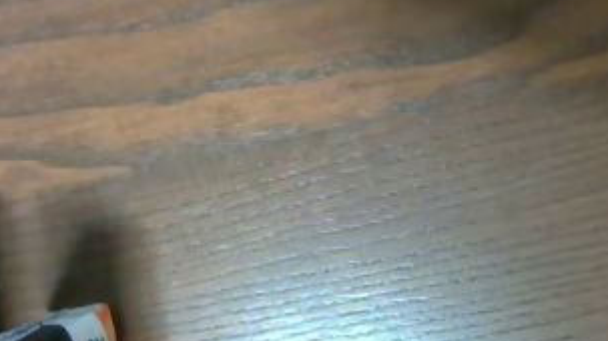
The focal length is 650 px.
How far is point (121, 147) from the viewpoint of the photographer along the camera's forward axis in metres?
0.233

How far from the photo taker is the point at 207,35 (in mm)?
223

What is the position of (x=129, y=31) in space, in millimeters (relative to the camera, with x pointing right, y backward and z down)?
(-59, -229, -48)

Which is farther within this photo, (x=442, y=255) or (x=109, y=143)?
(x=109, y=143)

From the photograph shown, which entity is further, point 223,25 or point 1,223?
point 1,223

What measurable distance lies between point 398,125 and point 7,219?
0.464 ft

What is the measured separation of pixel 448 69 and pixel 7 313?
0.577 ft

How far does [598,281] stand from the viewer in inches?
7.84

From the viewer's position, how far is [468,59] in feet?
0.669

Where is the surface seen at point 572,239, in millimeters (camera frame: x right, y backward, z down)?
(86, -200, 22)

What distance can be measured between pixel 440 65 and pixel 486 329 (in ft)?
0.286

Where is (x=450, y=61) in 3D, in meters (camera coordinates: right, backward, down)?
(0.048, -0.205, -0.035)

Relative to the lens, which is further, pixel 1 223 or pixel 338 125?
pixel 1 223

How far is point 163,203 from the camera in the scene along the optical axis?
0.231 meters

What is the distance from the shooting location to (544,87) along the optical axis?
199mm

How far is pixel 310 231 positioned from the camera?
0.721 feet

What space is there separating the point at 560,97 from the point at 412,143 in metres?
0.050

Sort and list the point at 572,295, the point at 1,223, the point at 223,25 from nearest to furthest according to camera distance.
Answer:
the point at 572,295, the point at 223,25, the point at 1,223

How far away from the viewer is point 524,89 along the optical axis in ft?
0.658

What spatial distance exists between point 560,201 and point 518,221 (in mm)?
15

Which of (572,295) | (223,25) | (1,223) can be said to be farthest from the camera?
(1,223)

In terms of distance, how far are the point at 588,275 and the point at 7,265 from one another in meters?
0.199

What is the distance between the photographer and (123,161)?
233 mm
